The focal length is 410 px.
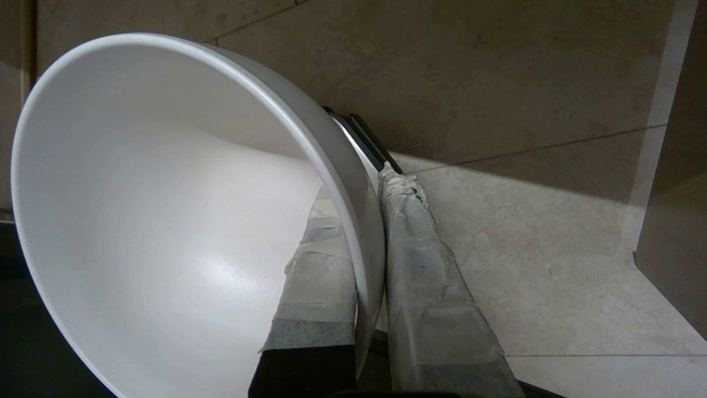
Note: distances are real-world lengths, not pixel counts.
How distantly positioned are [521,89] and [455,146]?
0.13m

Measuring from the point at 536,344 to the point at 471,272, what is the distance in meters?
0.16

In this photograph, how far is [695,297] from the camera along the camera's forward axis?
0.41 m

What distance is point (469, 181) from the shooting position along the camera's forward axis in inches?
27.61

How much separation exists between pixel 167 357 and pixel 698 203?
0.52 meters

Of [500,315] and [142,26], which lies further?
[142,26]

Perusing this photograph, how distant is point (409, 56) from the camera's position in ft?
2.32

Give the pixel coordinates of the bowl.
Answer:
(165, 232)

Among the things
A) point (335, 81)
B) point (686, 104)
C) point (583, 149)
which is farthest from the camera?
point (335, 81)

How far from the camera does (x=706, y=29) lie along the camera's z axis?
1.614ft

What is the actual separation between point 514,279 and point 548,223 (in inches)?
4.31

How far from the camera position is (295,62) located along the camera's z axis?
0.79 metres

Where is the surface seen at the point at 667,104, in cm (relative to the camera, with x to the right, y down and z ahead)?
(42.7, -12.8, 58.0)

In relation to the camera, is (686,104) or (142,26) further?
(142,26)

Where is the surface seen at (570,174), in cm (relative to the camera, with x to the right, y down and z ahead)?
(33.1, -3.8, 64.3)

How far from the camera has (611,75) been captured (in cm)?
60.3

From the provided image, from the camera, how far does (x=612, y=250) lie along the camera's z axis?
2.094 feet

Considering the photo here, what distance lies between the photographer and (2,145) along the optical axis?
100.1 cm
